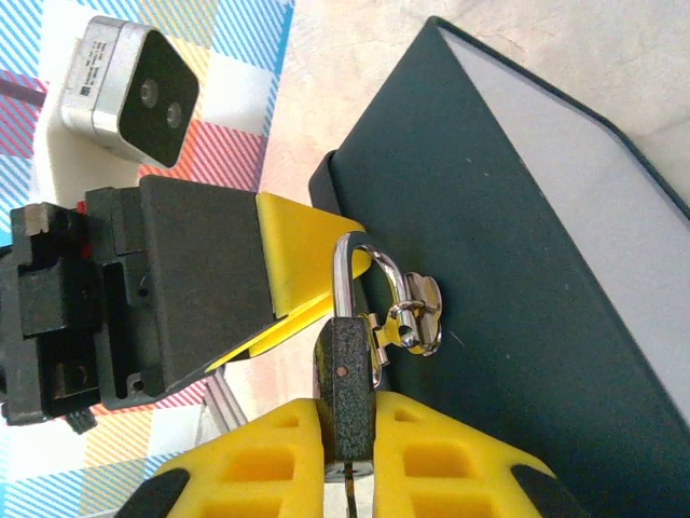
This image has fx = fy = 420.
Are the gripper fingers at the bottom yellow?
Yes

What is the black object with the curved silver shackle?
Padlock

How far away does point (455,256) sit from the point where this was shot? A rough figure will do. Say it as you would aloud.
Ten centimetres

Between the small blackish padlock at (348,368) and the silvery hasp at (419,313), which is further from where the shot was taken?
The silvery hasp

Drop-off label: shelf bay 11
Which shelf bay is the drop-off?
Bay 11

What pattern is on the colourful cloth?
Checks with striped hatching

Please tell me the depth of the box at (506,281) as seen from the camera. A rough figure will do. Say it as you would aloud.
Nine centimetres

